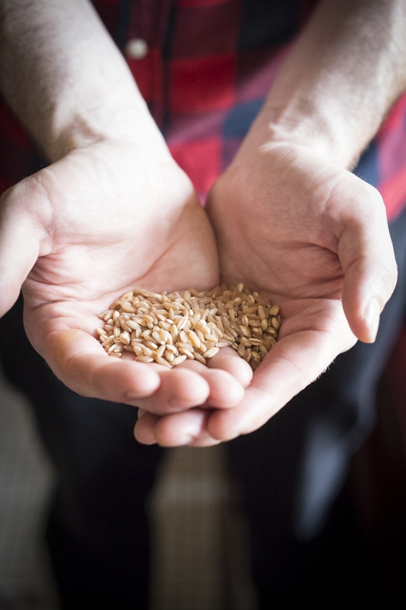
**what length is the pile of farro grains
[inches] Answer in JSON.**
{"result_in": 3.9}

